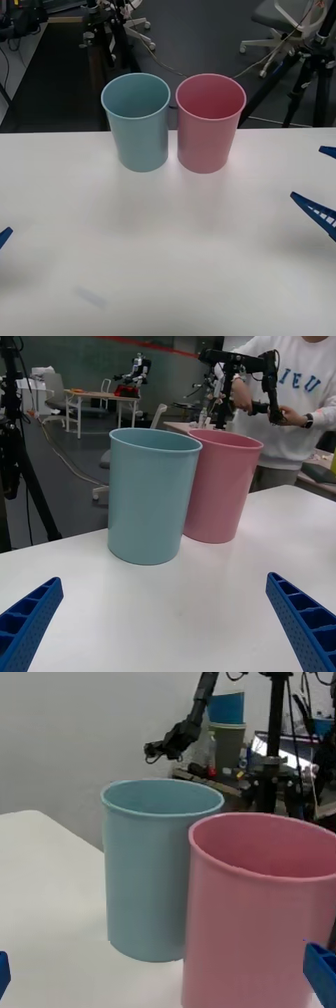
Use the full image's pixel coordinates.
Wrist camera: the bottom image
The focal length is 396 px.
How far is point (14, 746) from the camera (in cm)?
150.9
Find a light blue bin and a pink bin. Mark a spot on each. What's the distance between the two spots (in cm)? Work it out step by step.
Light blue bin: at (156, 880), depth ~ 49.4 cm
Pink bin: at (263, 931), depth ~ 35.1 cm
Offset in the image plane ~ 10.1 cm
Depth offset = 49.4 - 35.1 = 14.3 cm
Total distance = sqrt(offset in the image plane**2 + depth offset**2) = sqrt(10.1**2 + 14.3**2) = 17.5 cm
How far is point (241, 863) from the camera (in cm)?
48.9
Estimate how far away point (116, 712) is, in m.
1.746
